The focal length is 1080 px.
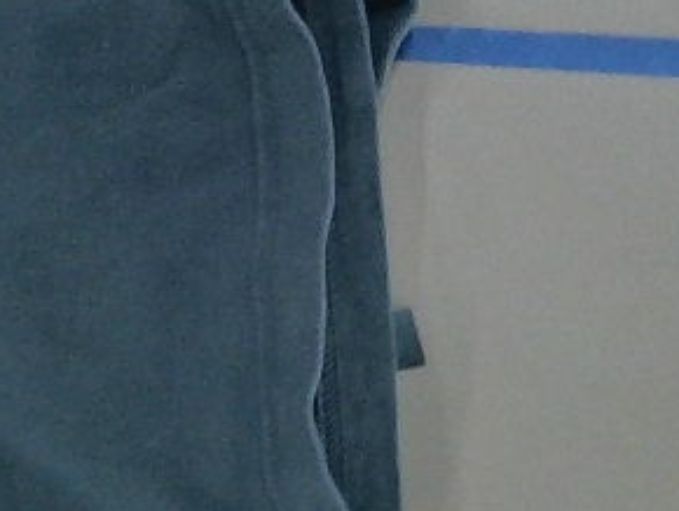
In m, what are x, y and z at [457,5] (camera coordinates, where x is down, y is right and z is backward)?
(-0.066, 0.031, -0.285)

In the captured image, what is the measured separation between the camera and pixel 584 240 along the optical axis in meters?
0.282

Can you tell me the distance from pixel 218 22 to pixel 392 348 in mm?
100

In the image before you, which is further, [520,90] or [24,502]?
[24,502]

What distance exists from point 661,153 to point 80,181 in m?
0.158

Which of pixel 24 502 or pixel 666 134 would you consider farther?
pixel 24 502

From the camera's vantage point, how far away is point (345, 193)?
0.289 meters

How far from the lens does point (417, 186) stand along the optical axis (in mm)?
291

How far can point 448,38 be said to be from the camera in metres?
0.287

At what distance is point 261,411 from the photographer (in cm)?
29.8

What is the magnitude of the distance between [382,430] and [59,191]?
0.375 feet

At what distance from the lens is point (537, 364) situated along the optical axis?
286 mm

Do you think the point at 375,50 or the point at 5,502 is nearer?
the point at 375,50

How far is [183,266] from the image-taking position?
0.991 ft

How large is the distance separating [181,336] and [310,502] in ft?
0.188

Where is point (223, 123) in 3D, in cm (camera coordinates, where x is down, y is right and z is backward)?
(-3.7, -3.2, -29.7)

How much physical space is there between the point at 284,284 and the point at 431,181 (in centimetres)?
4.8

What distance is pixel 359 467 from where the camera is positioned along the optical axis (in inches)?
11.51

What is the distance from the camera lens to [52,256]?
309 mm

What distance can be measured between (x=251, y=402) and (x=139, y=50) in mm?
104

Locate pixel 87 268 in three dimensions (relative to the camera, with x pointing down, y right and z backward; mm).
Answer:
(4, -72, -307)
